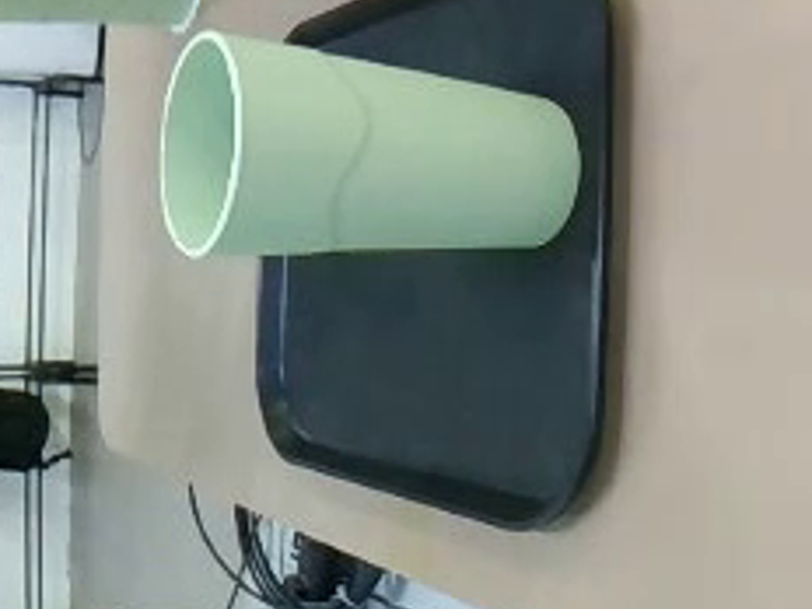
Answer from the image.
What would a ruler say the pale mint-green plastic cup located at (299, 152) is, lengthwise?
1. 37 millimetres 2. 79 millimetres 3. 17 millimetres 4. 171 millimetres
4.

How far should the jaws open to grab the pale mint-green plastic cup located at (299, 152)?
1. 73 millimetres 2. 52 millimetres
1.

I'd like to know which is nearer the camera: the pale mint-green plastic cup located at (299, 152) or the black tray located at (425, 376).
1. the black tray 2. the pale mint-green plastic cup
2.

